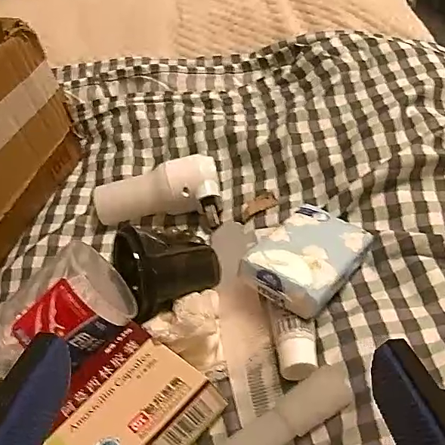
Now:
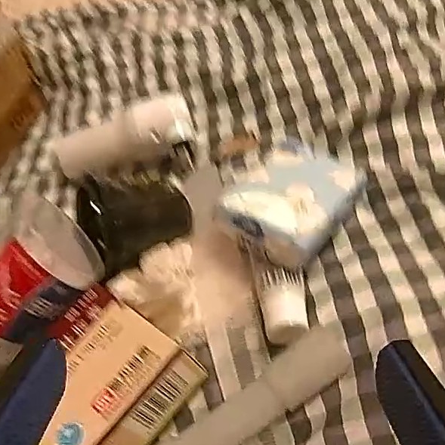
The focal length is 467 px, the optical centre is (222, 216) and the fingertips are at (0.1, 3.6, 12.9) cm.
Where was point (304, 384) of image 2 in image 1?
[311, 415]
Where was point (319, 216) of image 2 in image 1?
[330, 273]
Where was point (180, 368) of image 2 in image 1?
[206, 397]
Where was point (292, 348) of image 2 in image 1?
[302, 384]
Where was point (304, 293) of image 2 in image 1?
[314, 338]
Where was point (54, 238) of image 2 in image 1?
[95, 279]
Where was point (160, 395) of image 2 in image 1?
[188, 420]
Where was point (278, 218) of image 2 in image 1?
[295, 273]
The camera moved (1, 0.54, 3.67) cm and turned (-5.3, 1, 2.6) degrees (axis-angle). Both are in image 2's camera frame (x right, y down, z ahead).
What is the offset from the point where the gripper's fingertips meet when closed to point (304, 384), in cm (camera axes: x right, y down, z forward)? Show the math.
In image 1: (311, 415)
Lens distortion: too large to triangulate
Depth ~ 19.4 cm
Right of the camera ~ 3.6 cm
Down from the camera ~ 7.4 cm
Offset = (right, down, depth) - fingertips = (3.6, 7.4, 19.4) - (0.1, 3.6, 12.9) = (3.5, 3.8, 6.5) cm
If I closed now, would that point be between the fingertips? no
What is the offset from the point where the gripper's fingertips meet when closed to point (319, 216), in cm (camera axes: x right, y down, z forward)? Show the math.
In image 1: (330, 273)
Lens distortion: small
Corrected for the turn = (330, 273) rotated by (5.3, -1, -2.6) degrees = (322, 225)
Parallax in y = 225 - 216 = 9 px, too small to triangulate
Depth ~ 21.6 cm
Right of the camera = (x - centre x) * depth / focal length = (319 - 222) * 21.6 / 467 = 4.5 cm
Down from the camera = (y - centre y) * depth / focal length = (216 - 216) * 21.6 / 467 = 0.0 cm
Offset = (right, down, depth) - fingertips = (4.5, 0.0, 21.6) - (0.1, 3.6, 12.9) = (4.4, -3.6, 8.7) cm
If I closed now, would that point be between the fingertips? no
